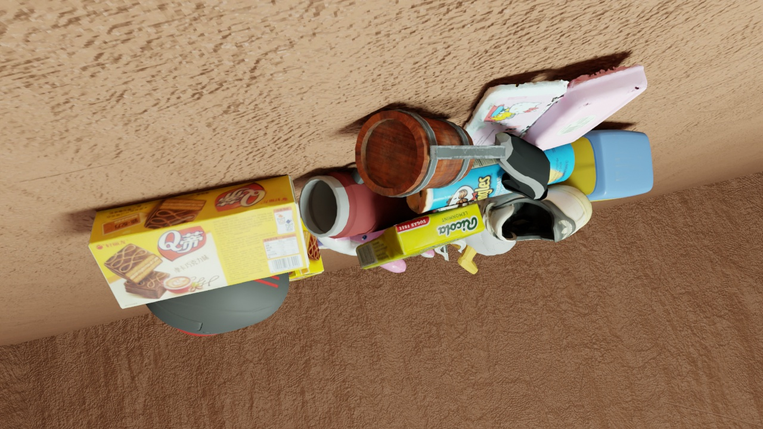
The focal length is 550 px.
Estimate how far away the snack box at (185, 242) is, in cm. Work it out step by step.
Edges: (97, 263), (300, 218)
Actual size parallel to the image plane ≈ 25.1 cm
Size in pixels = √((300 - 97)² + (263 - 218)²) = 208 px
Depth = focal length × actual size / size in pixels = 550 × 25.1 / 208 = 66.4 cm
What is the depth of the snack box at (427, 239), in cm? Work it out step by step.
Edges: (356, 254), (481, 215)
Actual size parallel to the image plane ≈ 17.8 cm
Size in pixels = √((481 - 356)² + (254 - 215)²) = 131 px
Depth = focal length × actual size / size in pixels = 550 × 17.8 / 131 = 74.7 cm
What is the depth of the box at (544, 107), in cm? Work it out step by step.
Edges: (471, 115), (645, 89)
Actual size parallel to the image plane ≈ 19.0 cm
Size in pixels = √((645 - 471)² + (115 - 89)²) = 176 px
Depth = focal length × actual size / size in pixels = 550 × 19.0 / 176 = 59.4 cm
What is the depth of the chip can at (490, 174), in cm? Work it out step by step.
Edges: (407, 197), (574, 160)
Actual size parallel to the image plane ≈ 22.4 cm
Size in pixels = √((574 - 407)² + (197 - 160)²) = 171 px
Depth = focal length × actual size / size in pixels = 550 × 22.4 / 171 = 72.0 cm
